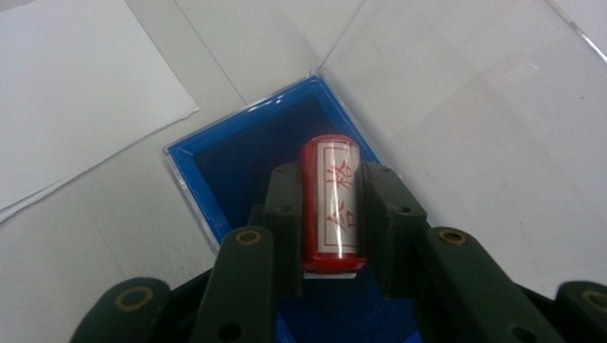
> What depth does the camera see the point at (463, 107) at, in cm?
It's 18.1 centimetres away.
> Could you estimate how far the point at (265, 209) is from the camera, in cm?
Approximately 7.9 centimetres.
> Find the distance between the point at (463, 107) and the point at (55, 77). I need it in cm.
Around 22.3 centimetres, point to point.
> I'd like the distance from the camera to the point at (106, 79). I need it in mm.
That's 162 millimetres.
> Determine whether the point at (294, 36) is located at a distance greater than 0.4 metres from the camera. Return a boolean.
False
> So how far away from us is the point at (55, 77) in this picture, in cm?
About 15.9 centimetres.
